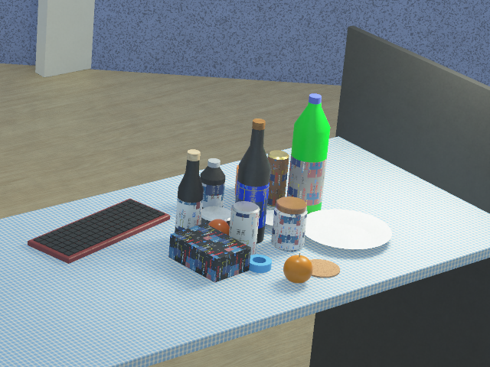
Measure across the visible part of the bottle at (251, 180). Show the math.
True size: about 7.4 cm
Opposite edges: (238, 179), (269, 182)
Size in pixels = sqrt((269 - 238)^2 + (182 - 179)^2) = 31 px
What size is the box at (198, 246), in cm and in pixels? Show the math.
True size: about 19.0 cm
Opposite edges: (172, 233), (245, 271)
Size in pixels = sqrt((245 - 172)^2 + (271 - 233)^2) = 82 px
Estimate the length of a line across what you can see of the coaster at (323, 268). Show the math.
True size: about 6.1 cm
Opposite edges: (313, 268), (339, 268)
Size in pixels = 339 - 313 = 26 px
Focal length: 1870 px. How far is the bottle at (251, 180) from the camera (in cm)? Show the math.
Depth = focal length * true size / size in pixels = 1870 * 7.4 / 31 = 446.4 cm
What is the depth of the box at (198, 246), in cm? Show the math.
Depth = focal length * true size / size in pixels = 1870 * 19.0 / 82 = 433.3 cm
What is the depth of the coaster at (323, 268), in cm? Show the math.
Depth = focal length * true size / size in pixels = 1870 * 6.1 / 26 = 438.7 cm
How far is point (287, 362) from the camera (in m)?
5.57
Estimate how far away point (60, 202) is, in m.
6.48
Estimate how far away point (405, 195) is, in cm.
477.0
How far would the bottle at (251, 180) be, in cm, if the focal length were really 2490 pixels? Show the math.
Depth = focal length * true size / size in pixels = 2490 * 7.4 / 31 = 594.4 cm
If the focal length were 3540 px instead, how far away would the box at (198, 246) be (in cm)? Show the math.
Depth = focal length * true size / size in pixels = 3540 * 19.0 / 82 = 820.2 cm
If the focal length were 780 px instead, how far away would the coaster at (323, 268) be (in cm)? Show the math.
Depth = focal length * true size / size in pixels = 780 * 6.1 / 26 = 183.0 cm
